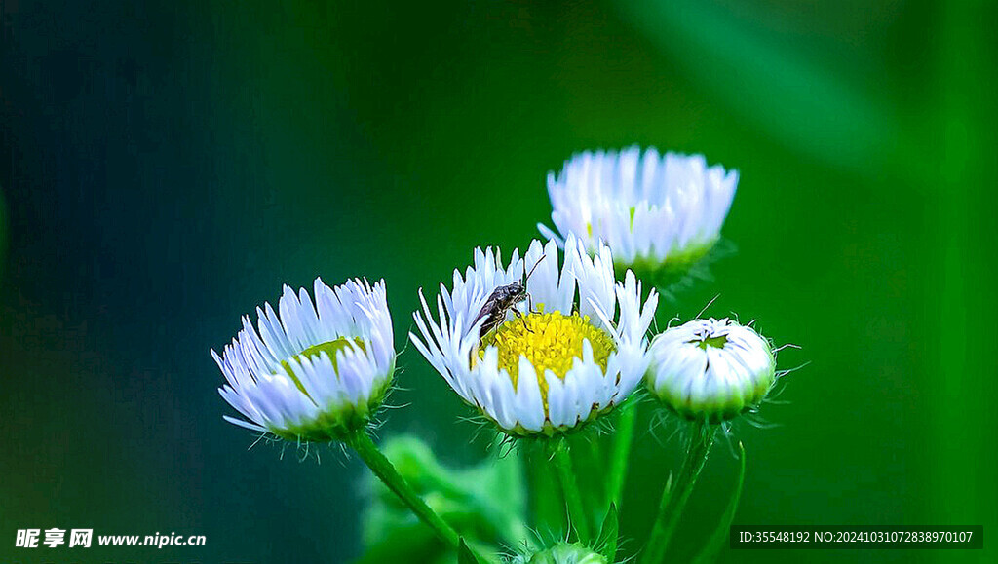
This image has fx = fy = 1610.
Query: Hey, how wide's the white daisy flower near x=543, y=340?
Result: around 1.5 cm
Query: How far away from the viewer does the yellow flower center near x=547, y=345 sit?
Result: around 10.5 cm
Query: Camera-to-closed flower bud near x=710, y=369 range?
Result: around 10.2 cm
